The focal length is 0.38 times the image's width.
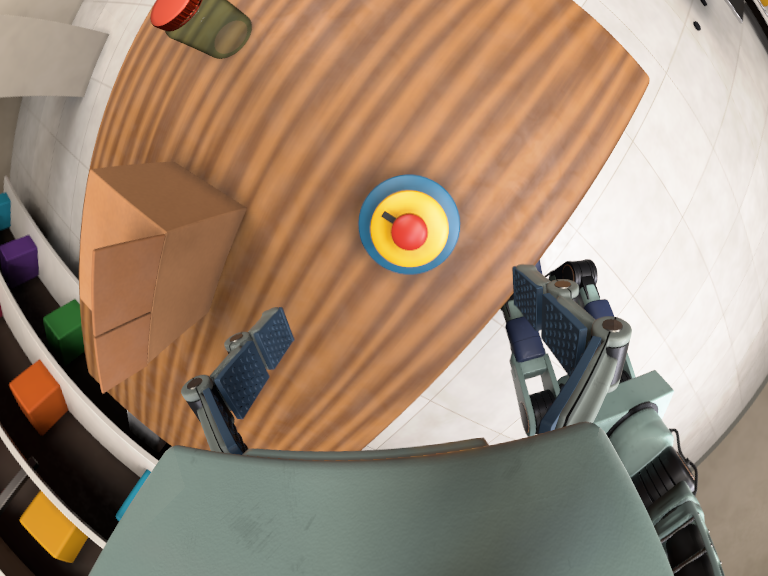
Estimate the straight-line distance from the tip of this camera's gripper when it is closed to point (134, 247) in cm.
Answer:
24.9

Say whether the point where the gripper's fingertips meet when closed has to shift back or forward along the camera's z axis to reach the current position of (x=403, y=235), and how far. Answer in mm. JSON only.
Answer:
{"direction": "forward", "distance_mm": 154}

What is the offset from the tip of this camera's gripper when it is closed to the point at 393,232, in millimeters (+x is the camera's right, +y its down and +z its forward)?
(3, -73, 156)

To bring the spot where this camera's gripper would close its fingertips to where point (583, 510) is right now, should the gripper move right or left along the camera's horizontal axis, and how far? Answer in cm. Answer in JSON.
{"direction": "right", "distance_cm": 1.9}

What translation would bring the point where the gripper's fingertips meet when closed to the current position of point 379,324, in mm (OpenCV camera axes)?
(-14, 47, 292)

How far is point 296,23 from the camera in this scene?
0.967 ft

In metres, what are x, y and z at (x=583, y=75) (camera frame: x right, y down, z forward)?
(0.299, -0.318, 0.286)

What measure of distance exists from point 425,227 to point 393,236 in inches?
1.47

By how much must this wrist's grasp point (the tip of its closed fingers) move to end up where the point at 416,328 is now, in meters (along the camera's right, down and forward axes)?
(0.044, 0.053, 0.290)

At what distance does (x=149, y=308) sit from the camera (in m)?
0.27

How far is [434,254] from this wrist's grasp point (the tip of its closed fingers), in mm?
194

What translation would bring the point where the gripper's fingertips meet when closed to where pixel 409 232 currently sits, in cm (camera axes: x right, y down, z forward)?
(2.1, -7.2, 15.2)

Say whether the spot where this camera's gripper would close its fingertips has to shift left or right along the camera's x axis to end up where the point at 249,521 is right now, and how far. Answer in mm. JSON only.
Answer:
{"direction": "left", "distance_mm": 29}

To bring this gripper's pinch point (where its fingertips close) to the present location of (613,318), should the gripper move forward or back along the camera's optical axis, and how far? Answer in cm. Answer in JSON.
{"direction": "back", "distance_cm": 8.5}

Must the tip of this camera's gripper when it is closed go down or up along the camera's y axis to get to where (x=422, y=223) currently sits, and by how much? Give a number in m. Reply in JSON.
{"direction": "up", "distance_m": 0.082}

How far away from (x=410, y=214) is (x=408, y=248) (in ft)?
0.13

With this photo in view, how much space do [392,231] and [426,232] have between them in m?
0.04

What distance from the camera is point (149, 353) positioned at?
31.3 cm

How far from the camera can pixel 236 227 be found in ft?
1.34

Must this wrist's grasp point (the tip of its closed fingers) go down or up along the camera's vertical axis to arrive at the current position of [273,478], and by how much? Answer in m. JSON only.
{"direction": "down", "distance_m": 0.023}
